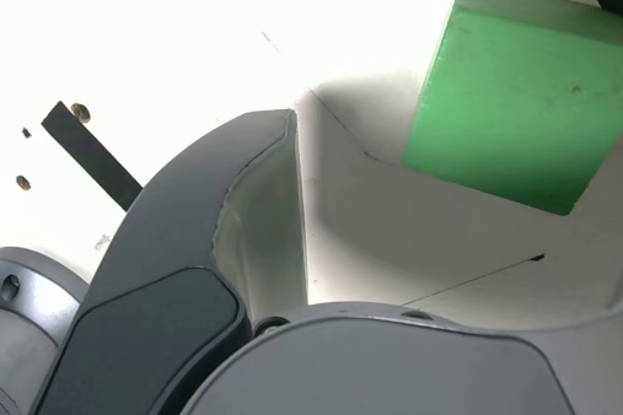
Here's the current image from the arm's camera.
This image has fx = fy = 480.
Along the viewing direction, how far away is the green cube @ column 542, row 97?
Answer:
9.9 cm
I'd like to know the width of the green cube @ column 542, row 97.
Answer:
4.0 cm
